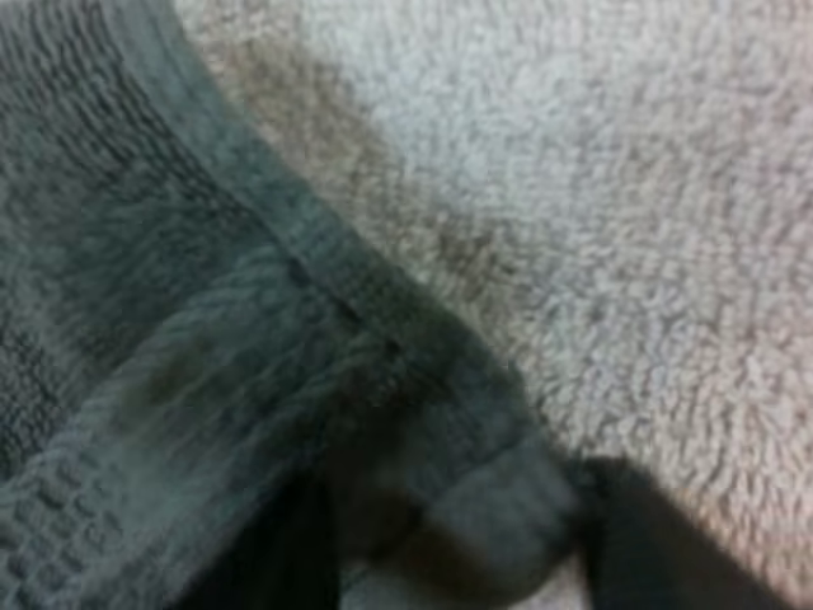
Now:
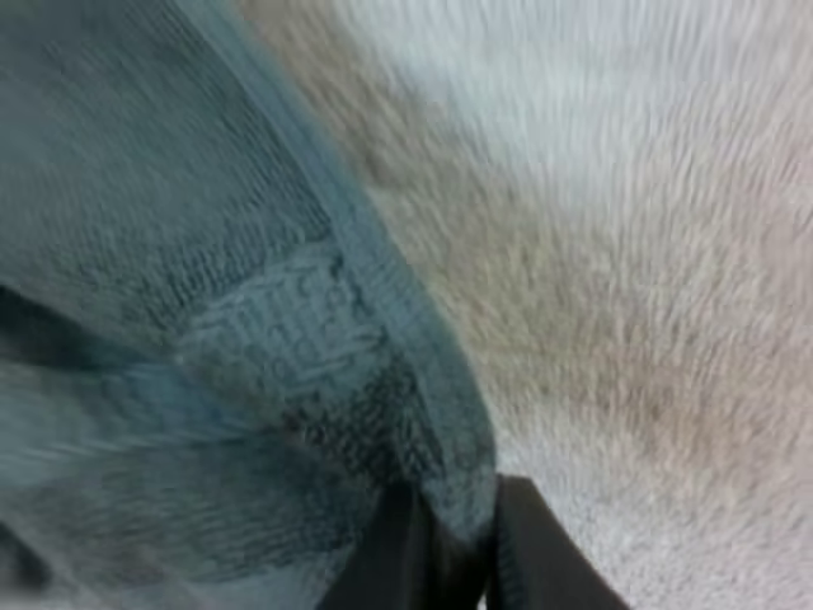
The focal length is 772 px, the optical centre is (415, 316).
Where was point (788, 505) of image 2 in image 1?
out of view
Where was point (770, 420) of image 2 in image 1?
out of view
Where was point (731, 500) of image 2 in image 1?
out of view
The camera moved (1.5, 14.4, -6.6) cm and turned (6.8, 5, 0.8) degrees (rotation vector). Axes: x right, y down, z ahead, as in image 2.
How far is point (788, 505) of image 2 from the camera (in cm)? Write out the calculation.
Match in image 1: out of view, so can't triangulate
Depth ≈ 19.8 cm
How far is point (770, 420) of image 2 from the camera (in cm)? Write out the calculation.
Match in image 1: out of view, so can't triangulate
Depth ≈ 19.3 cm
